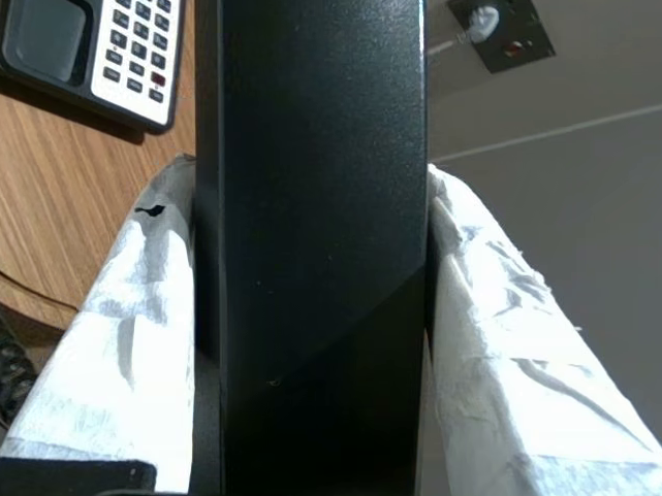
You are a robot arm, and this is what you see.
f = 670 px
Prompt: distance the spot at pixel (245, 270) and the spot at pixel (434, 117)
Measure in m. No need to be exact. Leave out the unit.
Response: 0.99

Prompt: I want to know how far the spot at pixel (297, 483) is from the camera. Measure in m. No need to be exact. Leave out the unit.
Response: 0.12

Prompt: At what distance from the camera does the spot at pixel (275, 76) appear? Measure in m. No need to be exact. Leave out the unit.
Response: 0.11

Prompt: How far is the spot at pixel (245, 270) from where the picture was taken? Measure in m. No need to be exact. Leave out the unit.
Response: 0.11

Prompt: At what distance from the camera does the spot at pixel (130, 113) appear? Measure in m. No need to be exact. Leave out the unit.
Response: 0.43

